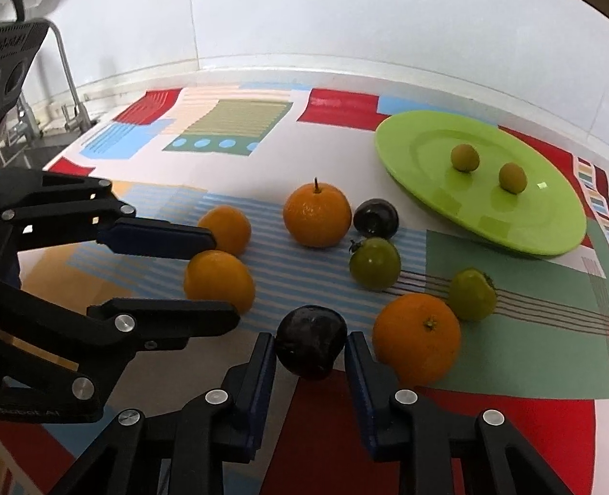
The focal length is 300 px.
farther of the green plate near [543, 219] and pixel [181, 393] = the green plate near [543, 219]
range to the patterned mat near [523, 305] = 0.148 m
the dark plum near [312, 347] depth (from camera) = 0.103 m
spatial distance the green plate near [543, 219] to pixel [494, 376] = 0.156 m
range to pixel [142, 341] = 0.085 m
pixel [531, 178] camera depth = 0.234 m
